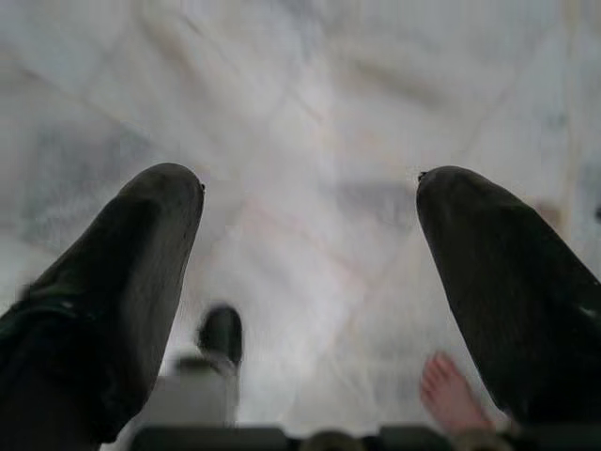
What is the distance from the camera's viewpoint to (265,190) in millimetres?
630

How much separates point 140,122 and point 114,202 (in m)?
0.610

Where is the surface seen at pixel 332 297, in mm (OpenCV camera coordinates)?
(54, 130, 642)

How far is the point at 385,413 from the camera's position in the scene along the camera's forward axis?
0.655 meters

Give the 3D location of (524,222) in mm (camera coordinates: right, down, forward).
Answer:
(40, 0, 68)

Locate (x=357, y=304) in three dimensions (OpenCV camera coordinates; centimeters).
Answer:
(9.5, 14.3, 64.6)

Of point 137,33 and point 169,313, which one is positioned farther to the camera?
point 137,33

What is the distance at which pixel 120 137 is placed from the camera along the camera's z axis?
2.030 ft

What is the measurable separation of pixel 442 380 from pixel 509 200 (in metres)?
0.667

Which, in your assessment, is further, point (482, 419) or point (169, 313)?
point (482, 419)

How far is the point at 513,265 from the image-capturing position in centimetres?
6.4

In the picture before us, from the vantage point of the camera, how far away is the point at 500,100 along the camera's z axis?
673 mm

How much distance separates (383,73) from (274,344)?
488mm

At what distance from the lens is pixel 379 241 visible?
0.647m

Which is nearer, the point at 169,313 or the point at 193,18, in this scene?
the point at 169,313

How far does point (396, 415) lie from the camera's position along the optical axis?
0.657 meters

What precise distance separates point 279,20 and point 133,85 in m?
0.260

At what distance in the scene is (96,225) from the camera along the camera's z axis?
67 mm

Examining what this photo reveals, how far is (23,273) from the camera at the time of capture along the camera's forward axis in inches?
24.08

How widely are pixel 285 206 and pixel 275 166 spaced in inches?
2.65

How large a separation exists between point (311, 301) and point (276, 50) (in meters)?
0.419
